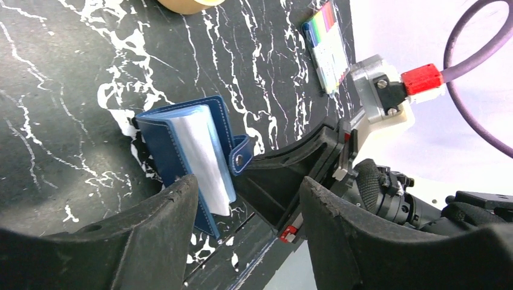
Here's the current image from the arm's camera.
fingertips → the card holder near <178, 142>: 7.2 centimeters.
